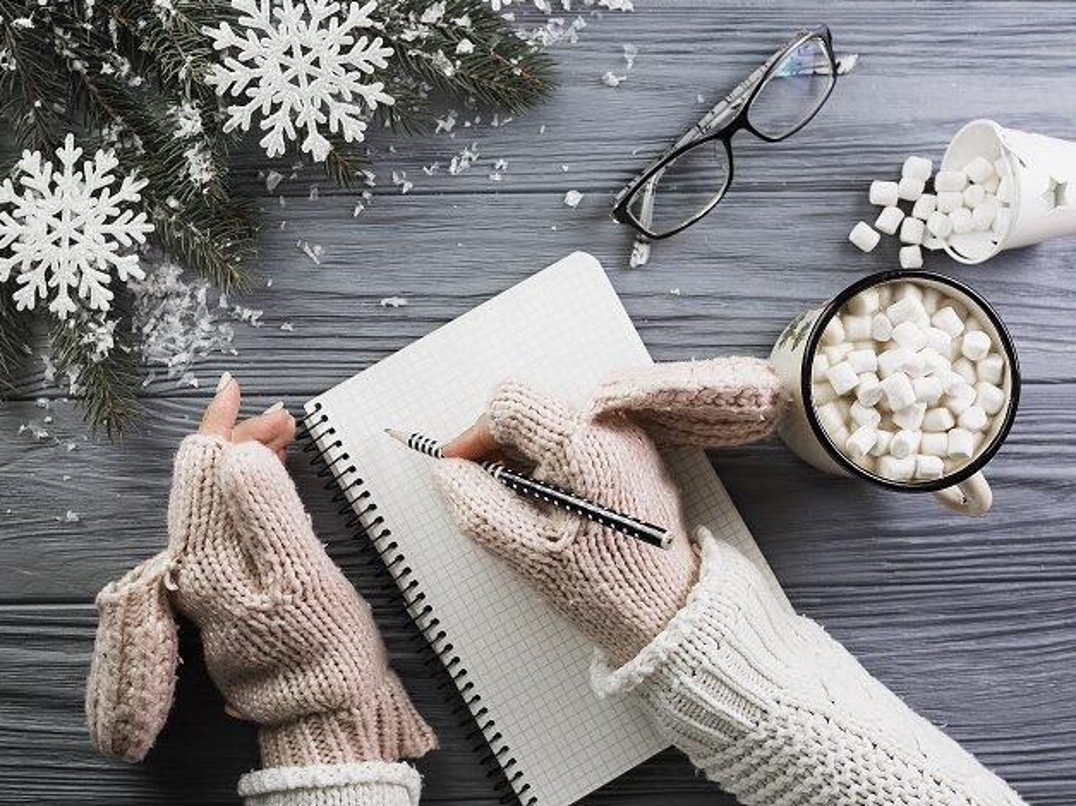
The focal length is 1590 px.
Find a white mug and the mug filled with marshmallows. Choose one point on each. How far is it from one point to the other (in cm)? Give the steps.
White mug: at (829, 455), depth ≈ 75.8 cm
Mug filled with marshmallows: at (901, 386), depth ≈ 74.5 cm
Gap across the image ≈ 4.5 cm
Depth gap = 75.8 - 74.5 = 1.3 cm
Straight-line distance = √(gap across the image² + depth gap²) = √(4.5² + 1.3²) = 4.7 cm
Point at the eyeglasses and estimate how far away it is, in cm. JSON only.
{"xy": [713, 138], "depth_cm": 82.0}
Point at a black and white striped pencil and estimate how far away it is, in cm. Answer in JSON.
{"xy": [551, 494], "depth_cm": 74.6}
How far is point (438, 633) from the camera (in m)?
0.810
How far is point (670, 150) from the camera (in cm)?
83.3
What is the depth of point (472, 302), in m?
0.834
